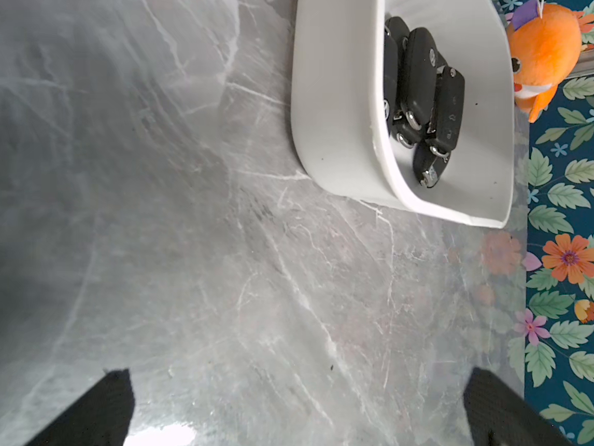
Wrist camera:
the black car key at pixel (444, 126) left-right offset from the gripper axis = right by 11.3 centimeters
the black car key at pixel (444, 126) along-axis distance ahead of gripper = 21.2 centimeters
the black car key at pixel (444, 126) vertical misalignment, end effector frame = up by 0.4 centimeters
